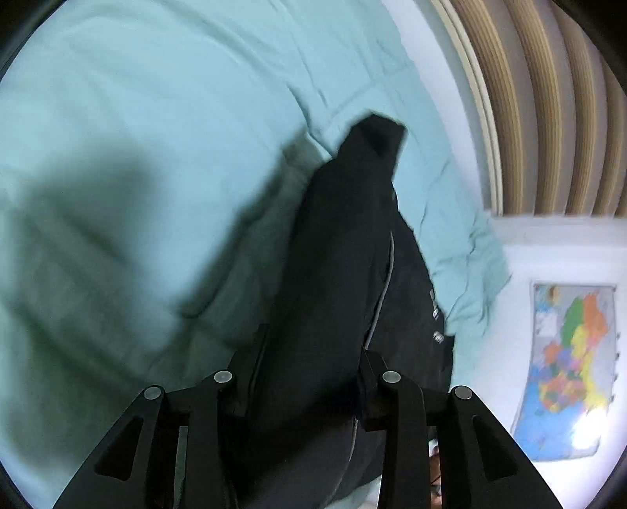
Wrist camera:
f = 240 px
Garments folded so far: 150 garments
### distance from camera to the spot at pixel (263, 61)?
That's 0.138 m.

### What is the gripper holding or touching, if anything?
possibly the dark garment between its jaws

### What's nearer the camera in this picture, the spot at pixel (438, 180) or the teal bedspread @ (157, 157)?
The teal bedspread @ (157, 157), by the look of it.

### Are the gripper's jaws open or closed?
open

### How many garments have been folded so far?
So far, 150 garments have been folded.

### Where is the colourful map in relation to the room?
on the white wall

